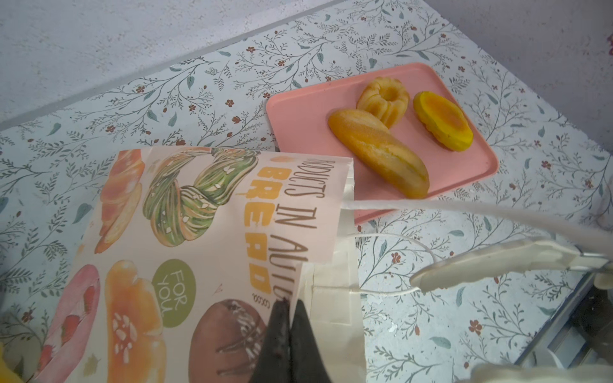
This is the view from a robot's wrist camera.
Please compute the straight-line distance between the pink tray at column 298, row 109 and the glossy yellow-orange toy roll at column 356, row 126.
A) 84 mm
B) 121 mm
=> B
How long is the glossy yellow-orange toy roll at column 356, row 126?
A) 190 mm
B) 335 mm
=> A
